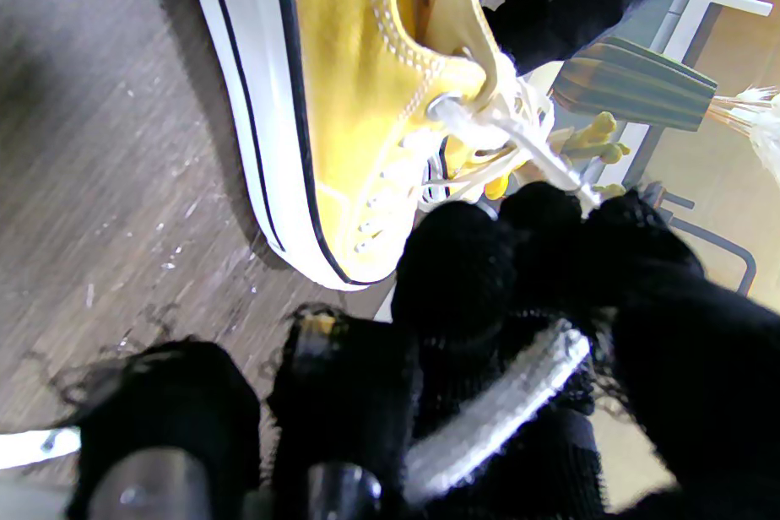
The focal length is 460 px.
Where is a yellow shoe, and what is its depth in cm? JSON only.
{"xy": [369, 73], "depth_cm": 12.8}
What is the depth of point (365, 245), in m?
0.215
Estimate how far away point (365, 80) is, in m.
0.130
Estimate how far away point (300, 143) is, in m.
0.148
